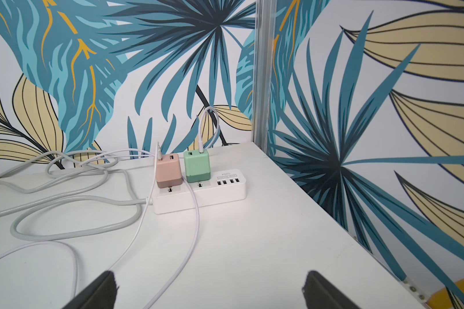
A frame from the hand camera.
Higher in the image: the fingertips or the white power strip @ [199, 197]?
the white power strip @ [199, 197]

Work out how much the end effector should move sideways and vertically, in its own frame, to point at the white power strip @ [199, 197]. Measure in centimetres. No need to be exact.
left 2; down 10

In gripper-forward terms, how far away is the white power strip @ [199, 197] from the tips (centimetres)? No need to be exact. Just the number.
21

